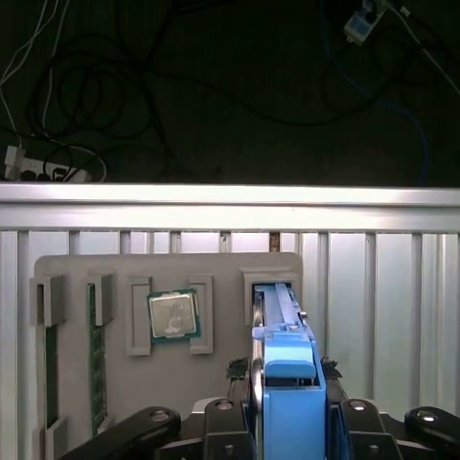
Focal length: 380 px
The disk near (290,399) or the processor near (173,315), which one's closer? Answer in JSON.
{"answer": "disk"}

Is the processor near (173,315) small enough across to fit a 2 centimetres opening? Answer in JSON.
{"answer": false}

